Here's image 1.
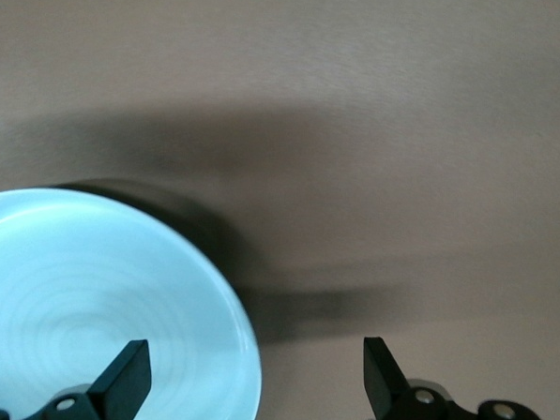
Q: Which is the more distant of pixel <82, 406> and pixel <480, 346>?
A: Pixel <480, 346>
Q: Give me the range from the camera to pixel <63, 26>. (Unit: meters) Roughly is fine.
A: 0.15 m
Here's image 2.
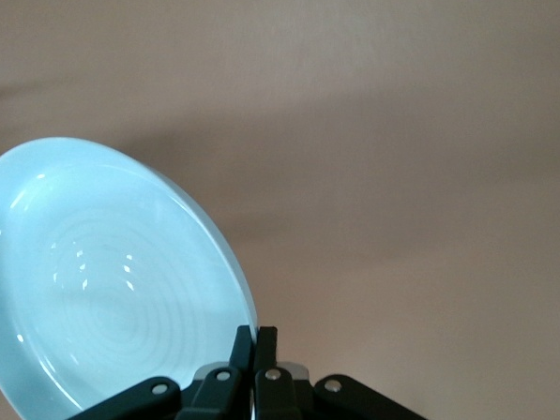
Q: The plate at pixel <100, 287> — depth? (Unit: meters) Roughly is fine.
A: 0.18 m
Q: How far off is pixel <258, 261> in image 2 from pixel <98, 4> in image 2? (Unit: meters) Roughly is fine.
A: 0.29 m
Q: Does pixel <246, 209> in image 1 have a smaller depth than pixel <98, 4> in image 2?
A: Yep
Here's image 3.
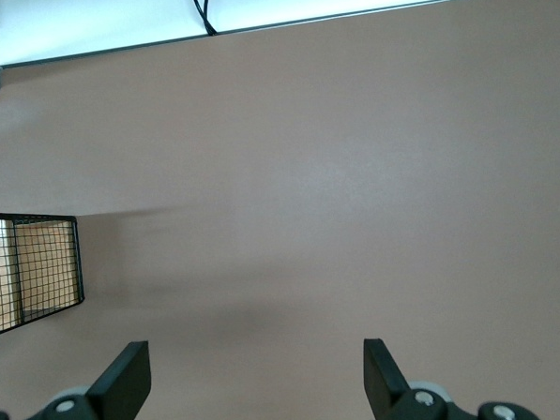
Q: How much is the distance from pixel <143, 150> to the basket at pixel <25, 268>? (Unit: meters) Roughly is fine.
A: 0.27 m
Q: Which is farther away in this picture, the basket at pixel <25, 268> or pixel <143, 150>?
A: Pixel <143, 150>
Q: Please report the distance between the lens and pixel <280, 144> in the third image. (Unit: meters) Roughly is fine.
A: 0.64 m
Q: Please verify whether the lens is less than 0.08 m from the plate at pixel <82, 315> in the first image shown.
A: Nope
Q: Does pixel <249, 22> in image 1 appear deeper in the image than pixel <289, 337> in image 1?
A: Nope
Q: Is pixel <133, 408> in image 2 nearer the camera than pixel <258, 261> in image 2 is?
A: Yep
